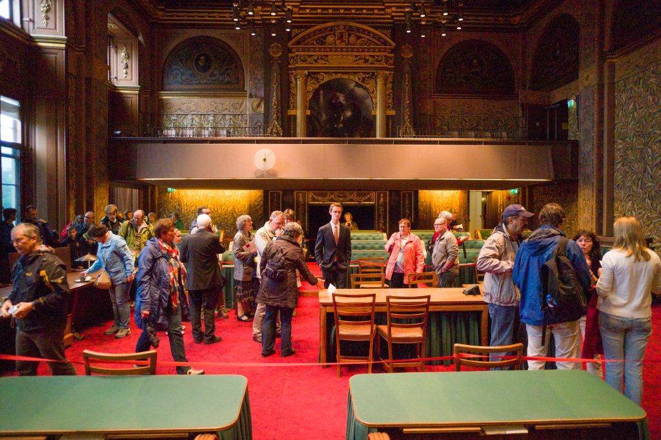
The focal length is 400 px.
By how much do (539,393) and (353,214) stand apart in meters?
12.2

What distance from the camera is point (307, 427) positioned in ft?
9.92

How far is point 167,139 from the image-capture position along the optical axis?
422 inches

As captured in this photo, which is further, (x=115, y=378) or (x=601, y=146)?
(x=601, y=146)

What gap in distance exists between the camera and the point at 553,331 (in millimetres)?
2939

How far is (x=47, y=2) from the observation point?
7.85 metres

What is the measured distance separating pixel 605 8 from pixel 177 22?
12695 mm

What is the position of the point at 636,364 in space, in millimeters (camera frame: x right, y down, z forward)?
(2137, 1004, 2803)

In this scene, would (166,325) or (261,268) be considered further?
(261,268)

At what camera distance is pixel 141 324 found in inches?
138

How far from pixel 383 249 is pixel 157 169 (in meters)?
6.42

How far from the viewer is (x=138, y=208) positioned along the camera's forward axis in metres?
13.2

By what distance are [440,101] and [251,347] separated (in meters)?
11.7

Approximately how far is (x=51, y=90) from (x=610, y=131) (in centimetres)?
1265

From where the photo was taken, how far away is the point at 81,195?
871 centimetres

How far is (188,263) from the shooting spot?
488 centimetres

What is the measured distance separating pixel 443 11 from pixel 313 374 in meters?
10.4

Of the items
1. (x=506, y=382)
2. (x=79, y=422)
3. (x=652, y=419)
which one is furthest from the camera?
(x=652, y=419)

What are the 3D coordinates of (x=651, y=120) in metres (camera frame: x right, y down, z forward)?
(6.85, -2.12, 8.56)

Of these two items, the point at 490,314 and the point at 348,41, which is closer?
the point at 490,314

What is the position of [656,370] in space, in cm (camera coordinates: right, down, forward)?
(323, 149, 398)

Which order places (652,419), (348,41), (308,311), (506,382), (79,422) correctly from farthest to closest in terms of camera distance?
1. (348,41)
2. (308,311)
3. (652,419)
4. (506,382)
5. (79,422)

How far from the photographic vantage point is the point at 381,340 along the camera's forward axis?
14.5 feet
